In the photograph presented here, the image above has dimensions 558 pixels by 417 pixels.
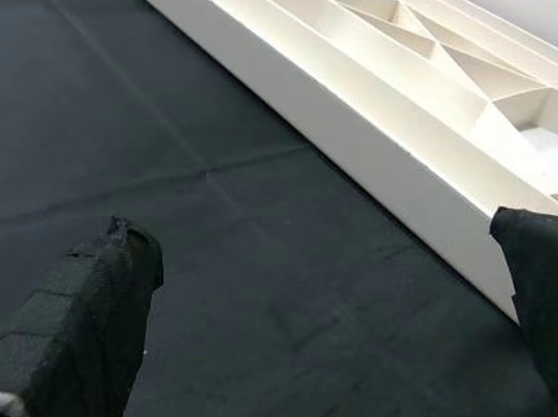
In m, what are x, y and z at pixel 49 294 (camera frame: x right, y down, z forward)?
(-0.031, 0.012, 0.073)

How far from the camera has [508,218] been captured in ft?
0.320

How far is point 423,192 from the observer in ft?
0.868

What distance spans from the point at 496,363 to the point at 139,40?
299mm

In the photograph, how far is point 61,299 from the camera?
0.235 feet

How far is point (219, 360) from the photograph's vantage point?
18.9 centimetres

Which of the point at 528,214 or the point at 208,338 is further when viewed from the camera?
the point at 208,338

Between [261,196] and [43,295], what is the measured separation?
0.197 meters

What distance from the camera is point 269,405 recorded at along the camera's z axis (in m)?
0.180

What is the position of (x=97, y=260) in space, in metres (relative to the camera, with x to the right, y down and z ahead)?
(-0.027, 0.008, 0.082)

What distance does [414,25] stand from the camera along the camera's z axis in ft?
1.537

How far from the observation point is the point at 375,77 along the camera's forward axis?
0.327 m

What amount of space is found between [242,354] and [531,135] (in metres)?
0.330

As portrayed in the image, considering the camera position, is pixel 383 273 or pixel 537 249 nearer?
pixel 537 249

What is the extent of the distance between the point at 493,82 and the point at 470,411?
302 millimetres

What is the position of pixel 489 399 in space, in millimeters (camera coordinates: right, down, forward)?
(82, 74, 205)

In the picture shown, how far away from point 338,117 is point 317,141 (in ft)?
0.072

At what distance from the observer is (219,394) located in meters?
0.179

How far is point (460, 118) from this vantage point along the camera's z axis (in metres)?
0.353

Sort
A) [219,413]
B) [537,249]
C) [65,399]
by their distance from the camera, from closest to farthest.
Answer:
[65,399] < [537,249] < [219,413]

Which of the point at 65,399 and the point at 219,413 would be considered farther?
the point at 219,413

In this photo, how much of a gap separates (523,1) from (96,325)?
62.1cm

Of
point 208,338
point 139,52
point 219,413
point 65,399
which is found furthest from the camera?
point 139,52
